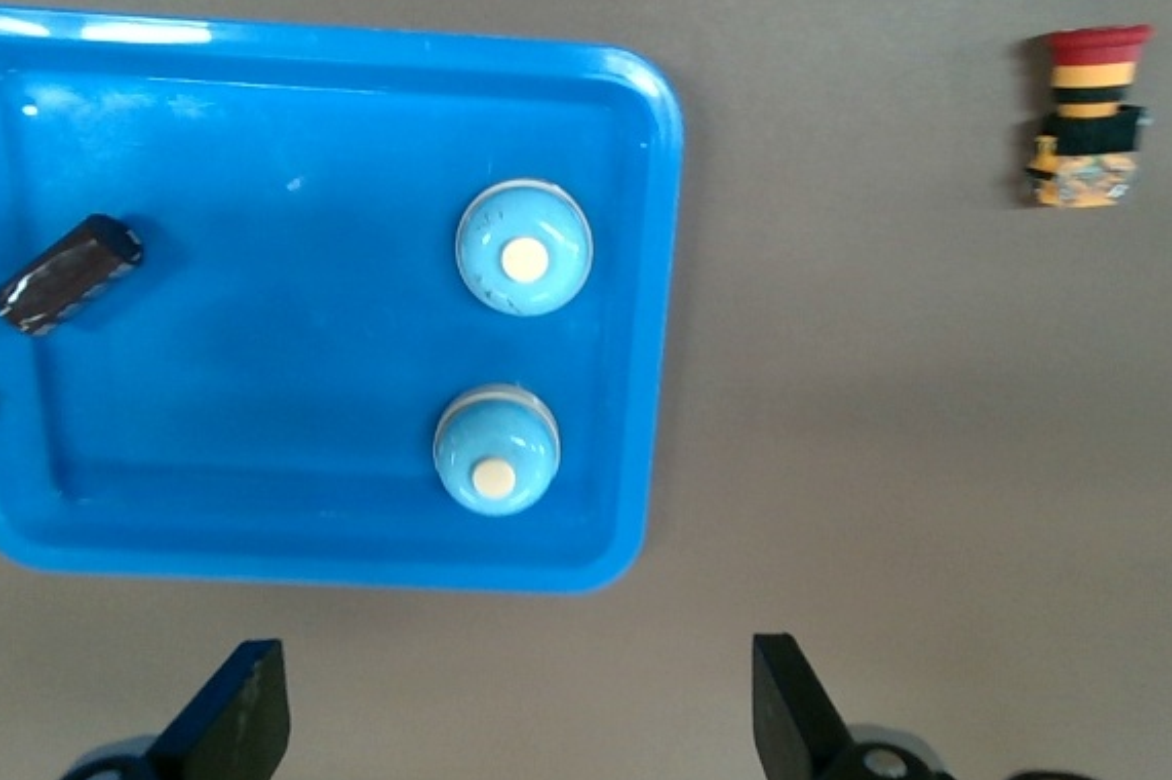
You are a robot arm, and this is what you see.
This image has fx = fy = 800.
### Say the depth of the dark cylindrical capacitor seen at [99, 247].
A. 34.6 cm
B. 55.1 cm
A. 34.6 cm

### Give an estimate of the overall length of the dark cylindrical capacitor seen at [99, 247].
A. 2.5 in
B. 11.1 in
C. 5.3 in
A. 2.5 in

